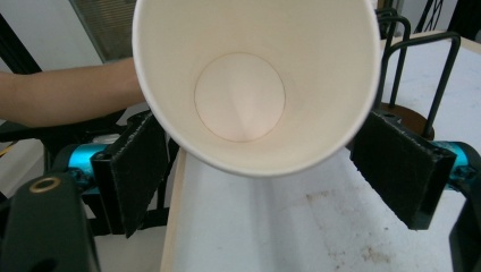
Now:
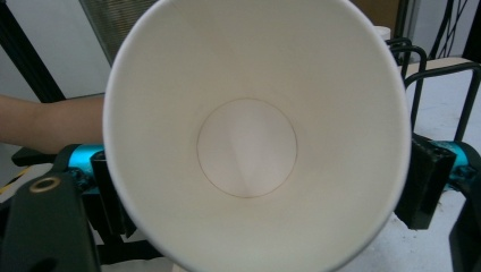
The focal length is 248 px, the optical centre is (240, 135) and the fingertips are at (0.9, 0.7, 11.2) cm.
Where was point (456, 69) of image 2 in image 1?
[436, 38]
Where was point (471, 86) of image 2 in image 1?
[448, 56]
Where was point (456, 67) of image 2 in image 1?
[436, 36]
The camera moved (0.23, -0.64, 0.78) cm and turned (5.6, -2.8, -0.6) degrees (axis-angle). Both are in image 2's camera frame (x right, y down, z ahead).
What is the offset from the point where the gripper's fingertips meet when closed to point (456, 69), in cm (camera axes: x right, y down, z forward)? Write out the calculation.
Match in image 1: (436, 38)
Lens distortion: small
With the camera's turn undone = (436, 38) rotated by (-5.6, 2.8, 0.6) degrees = (450, 64)
Disparity in x = 450 - 456 = -6 px, too small to triangulate
Depth: about 19.9 cm
Right of the camera: about 17.6 cm
Down from the camera: about -5.4 cm
Offset = (right, down, depth) - fingertips = (17.6, -5.4, 19.9) - (0.9, 0.7, 11.2) = (16.7, -6.1, 8.7) cm
If I closed now, would that point be between the fingertips? no
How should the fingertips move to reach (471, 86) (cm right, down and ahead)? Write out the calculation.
Match in image 1: (448, 56)
Lens distortion: small
With the camera's turn undone = (448, 56) rotated by (-5.6, 2.8, 0.6) degrees = (464, 81)
Disparity in x = 464 - 471 = -7 px, too small to triangulate
Depth: about 21.7 cm
Right of the camera: about 20.5 cm
Down from the camera: about -4.3 cm
Offset = (right, down, depth) - fingertips = (20.5, -4.3, 21.7) - (0.9, 0.7, 11.2) = (19.6, -5.0, 10.5) cm
If I closed now, would that point be between the fingertips? no
